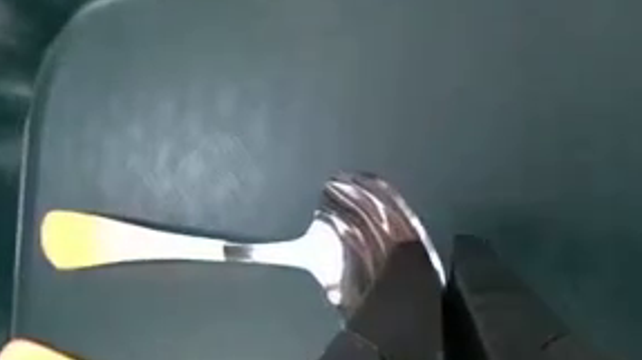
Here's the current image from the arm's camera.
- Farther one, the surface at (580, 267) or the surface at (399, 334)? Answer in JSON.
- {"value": "surface at (580, 267)"}
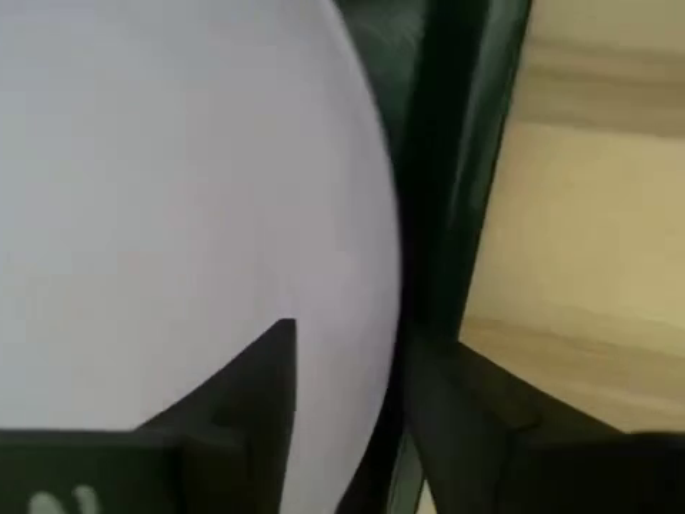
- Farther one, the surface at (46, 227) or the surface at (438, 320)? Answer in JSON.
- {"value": "surface at (46, 227)"}
